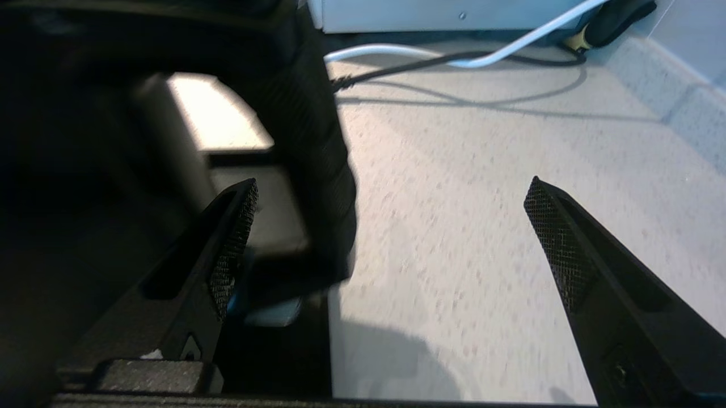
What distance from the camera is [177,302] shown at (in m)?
0.07

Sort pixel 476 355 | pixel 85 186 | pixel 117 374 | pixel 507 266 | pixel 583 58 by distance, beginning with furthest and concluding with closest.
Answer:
pixel 583 58
pixel 507 266
pixel 476 355
pixel 85 186
pixel 117 374

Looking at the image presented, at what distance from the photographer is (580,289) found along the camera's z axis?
0.09m

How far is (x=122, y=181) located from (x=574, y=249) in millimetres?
120

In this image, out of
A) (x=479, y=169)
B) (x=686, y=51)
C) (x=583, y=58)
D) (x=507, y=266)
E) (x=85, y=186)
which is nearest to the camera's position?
(x=85, y=186)

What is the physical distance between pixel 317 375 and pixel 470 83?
33.2cm

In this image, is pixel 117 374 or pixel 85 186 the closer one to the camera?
pixel 117 374

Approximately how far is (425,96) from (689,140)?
0.26 m

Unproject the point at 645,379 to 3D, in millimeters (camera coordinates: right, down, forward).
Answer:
(52, 32, 67)

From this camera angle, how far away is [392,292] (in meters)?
0.23

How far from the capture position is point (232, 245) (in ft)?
0.31

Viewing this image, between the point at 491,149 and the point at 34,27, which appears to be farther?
the point at 491,149

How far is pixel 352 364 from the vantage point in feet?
0.66

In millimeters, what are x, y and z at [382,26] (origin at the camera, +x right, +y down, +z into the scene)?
(20, -200, 404)

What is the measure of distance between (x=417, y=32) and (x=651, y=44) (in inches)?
9.95

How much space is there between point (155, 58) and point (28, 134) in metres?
0.04

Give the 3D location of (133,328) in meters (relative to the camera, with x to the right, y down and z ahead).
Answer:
(-0.040, 0.021, 0.062)

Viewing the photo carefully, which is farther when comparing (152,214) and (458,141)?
(458,141)

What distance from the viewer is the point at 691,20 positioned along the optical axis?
0.35 m

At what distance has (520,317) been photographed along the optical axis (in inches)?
8.93

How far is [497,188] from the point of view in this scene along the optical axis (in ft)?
0.97

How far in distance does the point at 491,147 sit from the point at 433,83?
0.347 ft

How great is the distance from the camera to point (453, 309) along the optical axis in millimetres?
227
